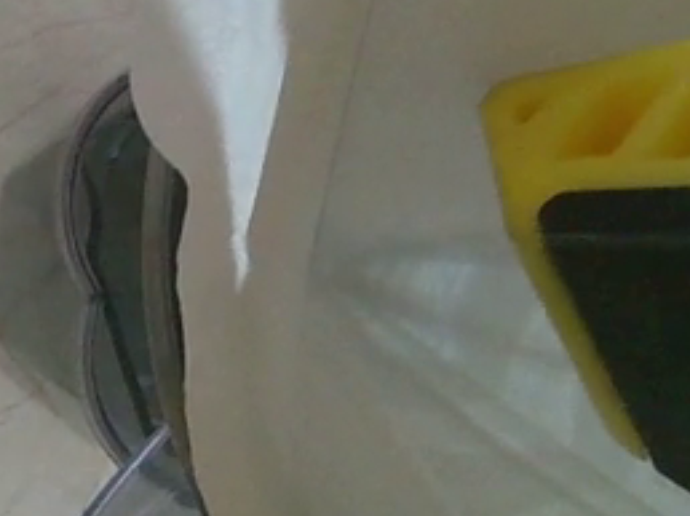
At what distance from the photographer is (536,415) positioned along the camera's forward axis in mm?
151

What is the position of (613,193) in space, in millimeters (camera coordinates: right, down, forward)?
(21, -5, 90)

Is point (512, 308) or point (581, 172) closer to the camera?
point (581, 172)

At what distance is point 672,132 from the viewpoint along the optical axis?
9.4 cm

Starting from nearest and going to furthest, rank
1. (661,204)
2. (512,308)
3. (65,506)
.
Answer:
(661,204) < (512,308) < (65,506)

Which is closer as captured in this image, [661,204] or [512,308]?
[661,204]

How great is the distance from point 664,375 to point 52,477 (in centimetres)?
18.8

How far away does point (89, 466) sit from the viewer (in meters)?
0.254

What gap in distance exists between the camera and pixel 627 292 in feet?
0.291

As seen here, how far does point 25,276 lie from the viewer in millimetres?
248

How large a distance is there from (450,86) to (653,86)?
0.026 m

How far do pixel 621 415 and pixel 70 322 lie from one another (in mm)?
173

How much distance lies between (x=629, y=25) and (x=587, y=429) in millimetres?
60

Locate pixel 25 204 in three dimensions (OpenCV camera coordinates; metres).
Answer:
(-0.078, -0.013, 0.248)

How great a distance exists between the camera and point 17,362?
246mm

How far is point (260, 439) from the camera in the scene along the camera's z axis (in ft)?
0.309

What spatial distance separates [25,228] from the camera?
0.812 ft
